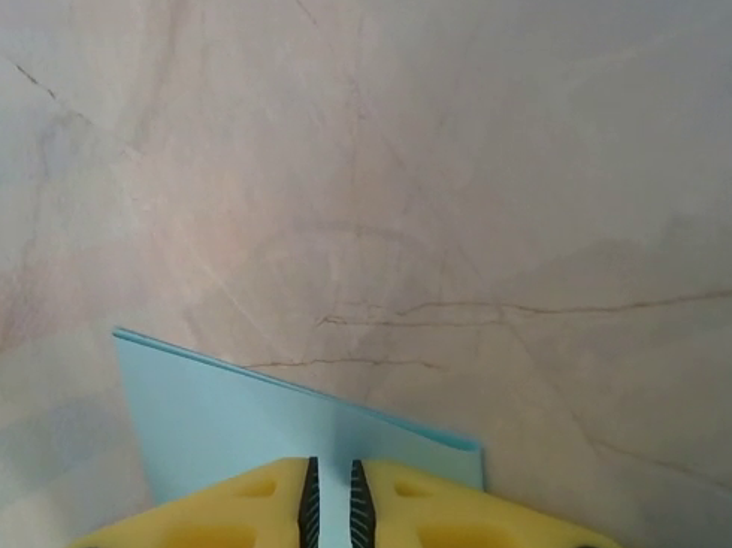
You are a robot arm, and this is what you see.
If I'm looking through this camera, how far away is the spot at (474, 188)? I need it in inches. 2.7 in
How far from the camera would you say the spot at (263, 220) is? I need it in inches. 3.6 in
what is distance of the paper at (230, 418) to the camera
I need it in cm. 11.4 cm
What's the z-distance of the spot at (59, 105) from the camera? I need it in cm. 12.0 cm
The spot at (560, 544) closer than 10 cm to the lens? yep
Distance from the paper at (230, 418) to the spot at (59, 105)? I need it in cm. 7.5 cm
